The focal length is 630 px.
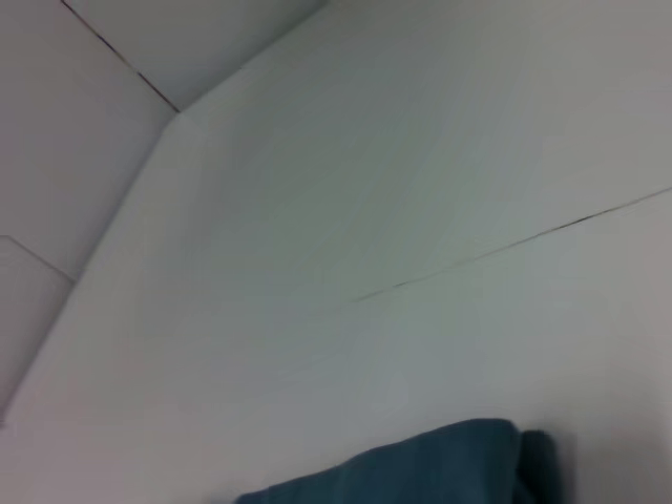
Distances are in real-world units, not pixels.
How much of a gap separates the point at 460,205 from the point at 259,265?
20.6cm

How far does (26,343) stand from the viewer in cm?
83.3

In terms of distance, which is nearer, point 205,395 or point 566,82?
point 566,82

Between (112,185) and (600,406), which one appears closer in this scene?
(600,406)

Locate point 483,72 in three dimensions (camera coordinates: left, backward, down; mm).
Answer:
(-110, -497, -141)

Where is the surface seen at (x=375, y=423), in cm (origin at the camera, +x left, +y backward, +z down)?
(-1.8, -34.2, 9.1)

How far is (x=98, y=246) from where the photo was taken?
928 millimetres

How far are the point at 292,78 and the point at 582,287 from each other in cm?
58.0

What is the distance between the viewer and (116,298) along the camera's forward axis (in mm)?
744

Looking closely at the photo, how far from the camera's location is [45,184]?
0.904 meters

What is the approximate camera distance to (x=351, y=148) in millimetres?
570

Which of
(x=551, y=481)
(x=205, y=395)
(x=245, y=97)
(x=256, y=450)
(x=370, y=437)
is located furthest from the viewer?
(x=245, y=97)

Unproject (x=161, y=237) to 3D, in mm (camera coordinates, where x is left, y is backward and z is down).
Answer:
(217, -766, -20)

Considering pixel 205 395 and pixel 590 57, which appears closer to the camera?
pixel 590 57

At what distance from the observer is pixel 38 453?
62.8 centimetres

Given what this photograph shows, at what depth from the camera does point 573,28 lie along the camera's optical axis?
45.1 centimetres

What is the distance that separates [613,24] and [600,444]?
0.965 feet

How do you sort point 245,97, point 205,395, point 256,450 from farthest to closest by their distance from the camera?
point 245,97
point 205,395
point 256,450

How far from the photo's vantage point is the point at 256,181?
0.673 metres

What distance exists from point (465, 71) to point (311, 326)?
0.244 m

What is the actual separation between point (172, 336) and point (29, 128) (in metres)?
0.501

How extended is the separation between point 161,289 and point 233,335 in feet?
0.639

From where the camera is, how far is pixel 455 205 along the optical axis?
0.414 m
